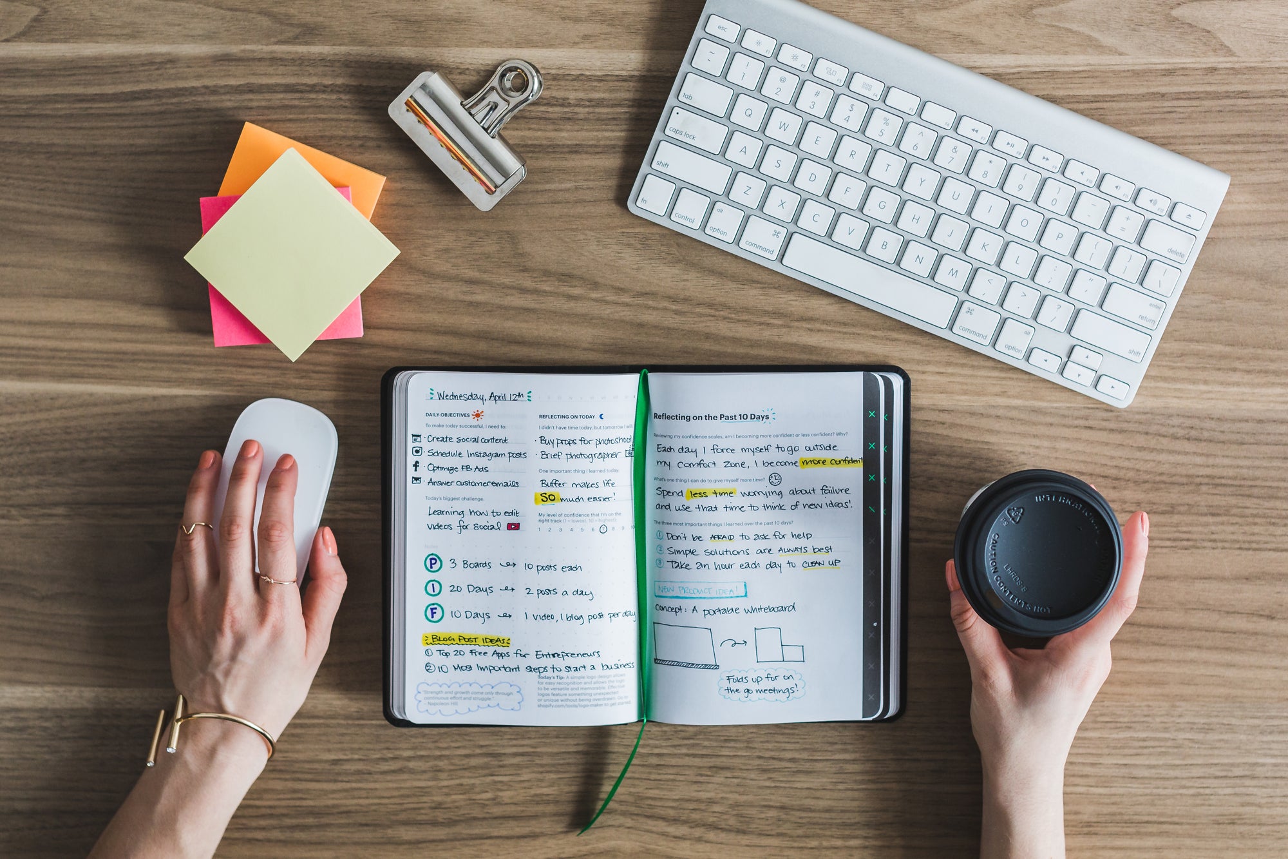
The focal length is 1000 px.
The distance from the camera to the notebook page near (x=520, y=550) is 51.8 centimetres.
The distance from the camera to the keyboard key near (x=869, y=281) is 51.8 centimetres.
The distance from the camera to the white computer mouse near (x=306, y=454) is 52.4 centimetres.
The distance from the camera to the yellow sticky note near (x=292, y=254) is 51.1 centimetres.
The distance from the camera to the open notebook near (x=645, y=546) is 52.2 centimetres.
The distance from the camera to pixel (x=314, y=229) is 51.2 centimetres.
